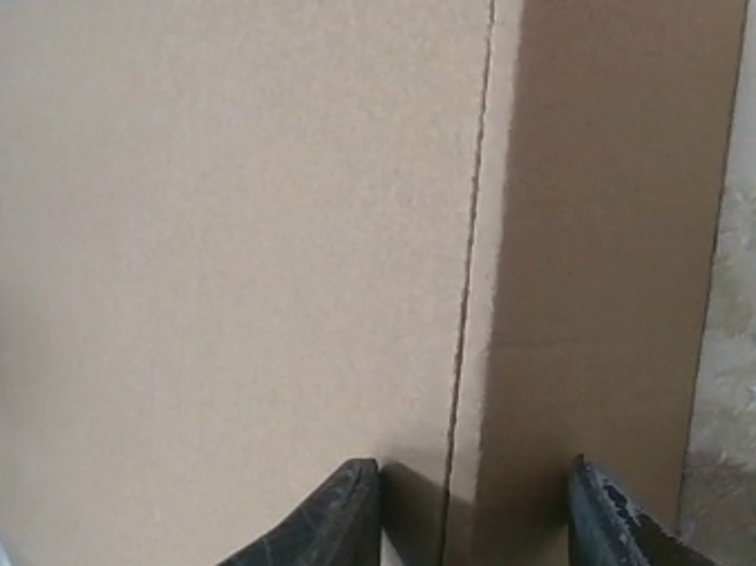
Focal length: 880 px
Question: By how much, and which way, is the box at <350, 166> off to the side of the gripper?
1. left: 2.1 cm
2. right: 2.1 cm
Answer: 1

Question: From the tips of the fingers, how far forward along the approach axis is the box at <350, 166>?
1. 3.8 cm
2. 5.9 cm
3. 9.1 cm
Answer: 1

